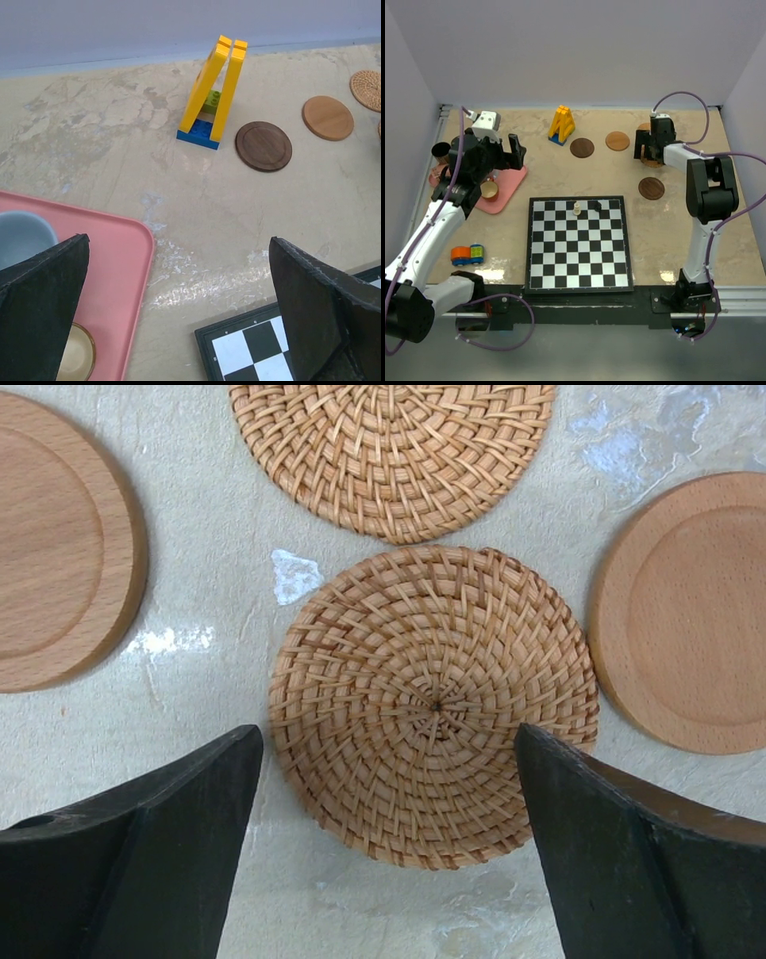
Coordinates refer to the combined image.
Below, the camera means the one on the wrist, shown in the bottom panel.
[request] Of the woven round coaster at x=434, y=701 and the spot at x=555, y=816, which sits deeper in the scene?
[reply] the woven round coaster at x=434, y=701
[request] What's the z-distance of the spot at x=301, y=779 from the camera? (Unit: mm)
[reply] 151 mm
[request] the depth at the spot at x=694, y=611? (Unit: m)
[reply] 0.155 m
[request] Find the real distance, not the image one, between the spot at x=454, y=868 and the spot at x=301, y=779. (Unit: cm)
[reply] 5.9 cm
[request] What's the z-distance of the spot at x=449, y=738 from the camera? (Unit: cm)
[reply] 15.4 cm
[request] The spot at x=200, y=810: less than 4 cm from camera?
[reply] nope
